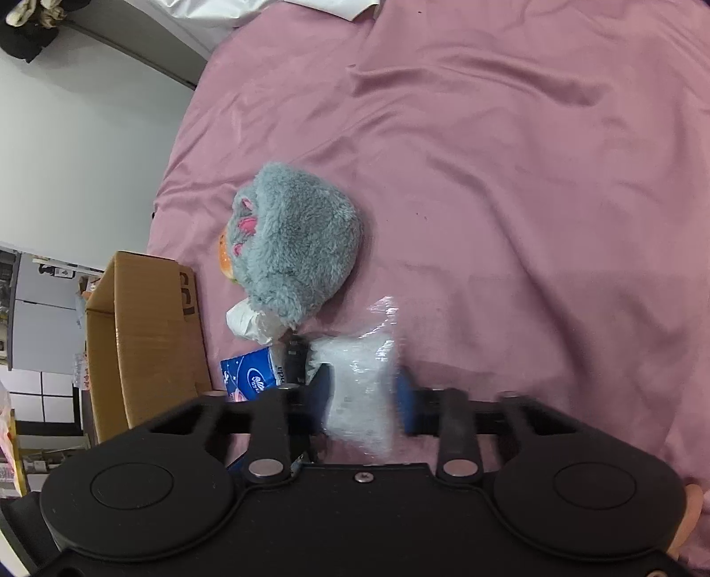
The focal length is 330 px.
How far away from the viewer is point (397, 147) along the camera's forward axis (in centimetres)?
20.4

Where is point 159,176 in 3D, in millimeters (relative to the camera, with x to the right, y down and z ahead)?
(-898, -511, 1197)

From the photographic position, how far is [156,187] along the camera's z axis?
1193 mm

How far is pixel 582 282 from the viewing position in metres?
0.127

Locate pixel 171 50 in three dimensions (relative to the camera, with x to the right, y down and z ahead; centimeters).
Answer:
(-80.8, -101.5, 93.4)

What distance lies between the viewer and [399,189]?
199 millimetres

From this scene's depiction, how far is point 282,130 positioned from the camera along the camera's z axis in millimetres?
279

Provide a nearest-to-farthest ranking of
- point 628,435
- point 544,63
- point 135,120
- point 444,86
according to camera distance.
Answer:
1. point 628,435
2. point 544,63
3. point 444,86
4. point 135,120

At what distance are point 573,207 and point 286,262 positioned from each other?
6.05 inches

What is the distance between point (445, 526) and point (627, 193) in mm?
168

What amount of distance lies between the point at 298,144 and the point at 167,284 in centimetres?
18.4

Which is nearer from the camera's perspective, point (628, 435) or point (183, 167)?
point (628, 435)

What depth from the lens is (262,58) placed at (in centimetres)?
33.5

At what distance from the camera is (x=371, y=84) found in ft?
0.741

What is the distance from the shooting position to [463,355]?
16.3cm

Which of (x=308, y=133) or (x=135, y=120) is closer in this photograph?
(x=308, y=133)

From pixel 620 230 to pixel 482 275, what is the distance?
77 mm

